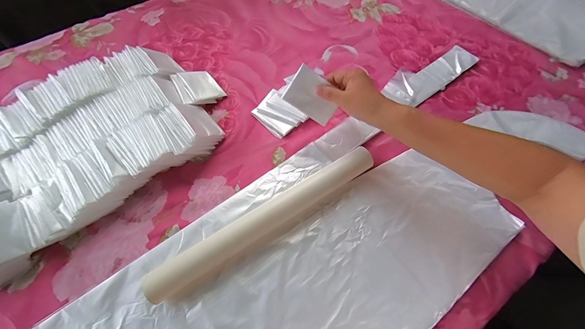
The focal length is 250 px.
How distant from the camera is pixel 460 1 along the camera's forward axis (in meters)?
0.627

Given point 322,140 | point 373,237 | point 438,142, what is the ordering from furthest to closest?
point 322,140 > point 373,237 > point 438,142

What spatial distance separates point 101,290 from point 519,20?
98.1cm

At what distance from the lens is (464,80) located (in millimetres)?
517

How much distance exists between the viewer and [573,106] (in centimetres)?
48.8

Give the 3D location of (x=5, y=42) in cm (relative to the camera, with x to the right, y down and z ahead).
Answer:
(-115.4, -49.1, 99.7)

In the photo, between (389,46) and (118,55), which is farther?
(389,46)

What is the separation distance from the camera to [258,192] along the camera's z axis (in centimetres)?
39.9

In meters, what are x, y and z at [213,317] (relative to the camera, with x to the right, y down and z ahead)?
(-0.103, 0.198, 0.321)

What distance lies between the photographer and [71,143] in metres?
0.393

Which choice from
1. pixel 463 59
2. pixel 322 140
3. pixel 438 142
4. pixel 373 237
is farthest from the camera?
pixel 463 59

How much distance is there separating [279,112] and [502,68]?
1.618 ft

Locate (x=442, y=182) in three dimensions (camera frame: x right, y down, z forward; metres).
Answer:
(0.247, 0.029, 0.409)

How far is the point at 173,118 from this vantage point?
411 millimetres

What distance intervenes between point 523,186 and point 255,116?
40.0cm

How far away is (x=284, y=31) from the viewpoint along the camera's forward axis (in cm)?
58.4

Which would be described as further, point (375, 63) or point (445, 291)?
point (375, 63)

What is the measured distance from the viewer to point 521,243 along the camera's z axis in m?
0.371

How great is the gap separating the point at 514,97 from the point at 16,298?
2.908ft

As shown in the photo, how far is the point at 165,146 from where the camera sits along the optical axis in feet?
1.272

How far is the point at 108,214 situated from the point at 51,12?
1248 millimetres

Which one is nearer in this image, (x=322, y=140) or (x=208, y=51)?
(x=322, y=140)

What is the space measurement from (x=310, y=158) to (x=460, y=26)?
51.8 cm
